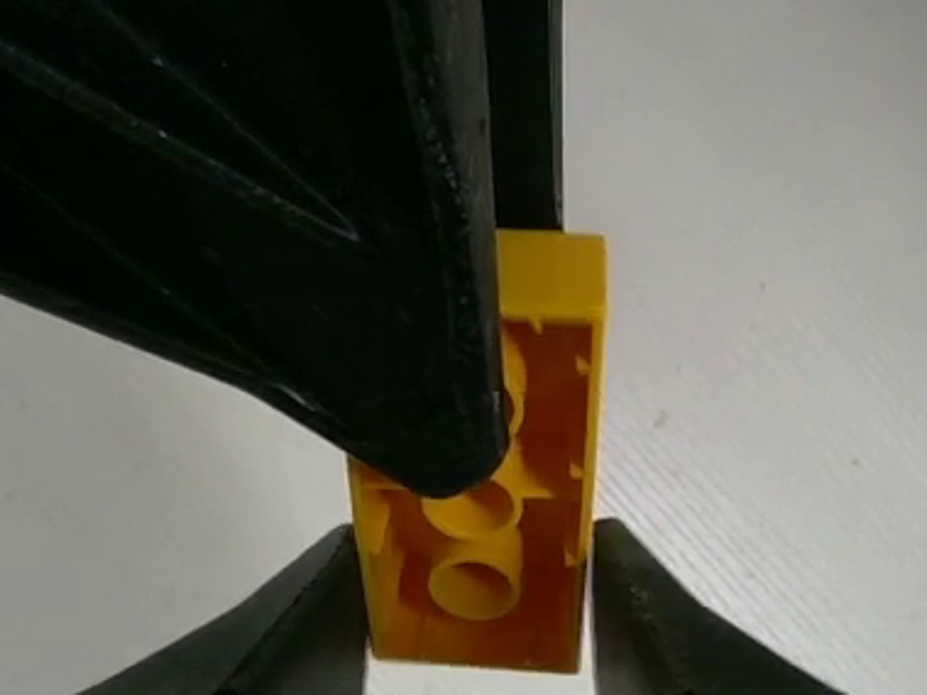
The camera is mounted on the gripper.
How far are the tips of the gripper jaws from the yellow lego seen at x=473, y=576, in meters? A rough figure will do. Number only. 0.01
